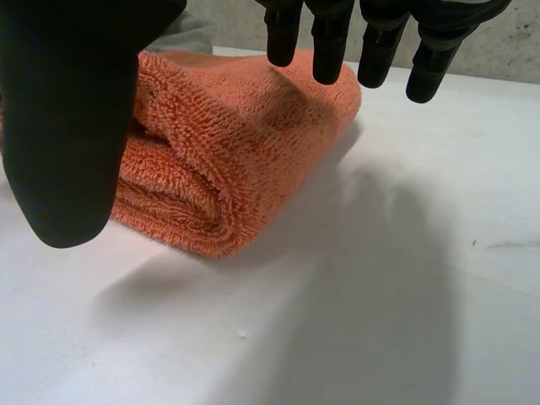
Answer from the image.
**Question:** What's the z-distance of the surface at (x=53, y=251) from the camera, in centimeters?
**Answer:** Roughly 14.7 centimetres.

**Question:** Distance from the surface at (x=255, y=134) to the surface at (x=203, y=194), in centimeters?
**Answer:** Approximately 2.9 centimetres.

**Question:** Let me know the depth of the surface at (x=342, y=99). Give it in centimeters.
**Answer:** That's 21.2 centimetres.

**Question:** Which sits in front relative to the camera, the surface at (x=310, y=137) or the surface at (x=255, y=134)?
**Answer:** It looks like the surface at (x=255, y=134) is nearer.

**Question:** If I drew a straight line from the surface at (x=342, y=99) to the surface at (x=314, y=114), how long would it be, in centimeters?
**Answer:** It's about 5.1 centimetres.

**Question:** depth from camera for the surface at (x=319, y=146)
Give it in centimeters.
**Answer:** About 17.2 centimetres.

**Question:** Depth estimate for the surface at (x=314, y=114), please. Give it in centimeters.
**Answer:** About 17.2 centimetres.

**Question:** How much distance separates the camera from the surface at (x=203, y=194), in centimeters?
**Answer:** I'd estimate 12.1 centimetres.

